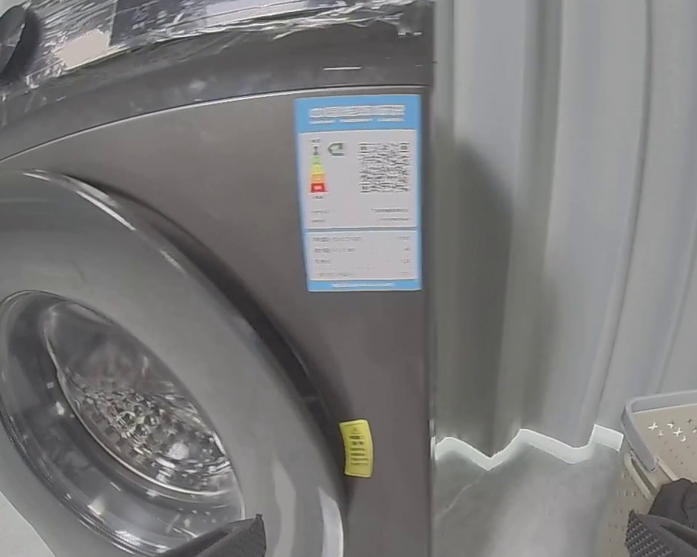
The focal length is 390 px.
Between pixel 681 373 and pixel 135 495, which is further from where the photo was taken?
pixel 681 373

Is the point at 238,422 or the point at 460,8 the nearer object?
the point at 238,422

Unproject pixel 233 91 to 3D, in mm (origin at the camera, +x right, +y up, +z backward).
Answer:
(-66, 104, -208)

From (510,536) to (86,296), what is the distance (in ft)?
2.55

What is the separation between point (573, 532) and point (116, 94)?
919mm

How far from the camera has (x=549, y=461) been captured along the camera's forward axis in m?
0.78

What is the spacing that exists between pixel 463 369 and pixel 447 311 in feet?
0.47

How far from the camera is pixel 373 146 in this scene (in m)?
0.20

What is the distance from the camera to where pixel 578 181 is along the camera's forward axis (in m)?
0.69

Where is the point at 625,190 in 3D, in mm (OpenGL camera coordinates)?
(516, 186, -613)

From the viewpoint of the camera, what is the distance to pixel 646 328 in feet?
2.32

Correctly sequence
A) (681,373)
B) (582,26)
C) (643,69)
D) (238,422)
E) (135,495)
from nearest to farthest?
(238,422)
(135,495)
(643,69)
(582,26)
(681,373)

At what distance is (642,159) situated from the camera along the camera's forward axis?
59.5 cm

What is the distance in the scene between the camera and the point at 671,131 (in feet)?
1.96

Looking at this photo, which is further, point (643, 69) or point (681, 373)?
point (681, 373)

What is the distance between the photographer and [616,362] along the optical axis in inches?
30.56

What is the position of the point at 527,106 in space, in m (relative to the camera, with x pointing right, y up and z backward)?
(0.304, 0.317, -0.617)

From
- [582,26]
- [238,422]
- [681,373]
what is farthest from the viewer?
[681,373]

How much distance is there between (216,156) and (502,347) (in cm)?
67.7

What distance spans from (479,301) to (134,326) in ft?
2.16

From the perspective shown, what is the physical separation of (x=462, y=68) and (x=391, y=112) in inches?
23.75

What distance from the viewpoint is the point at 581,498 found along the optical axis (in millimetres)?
655

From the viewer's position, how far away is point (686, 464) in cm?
46.6
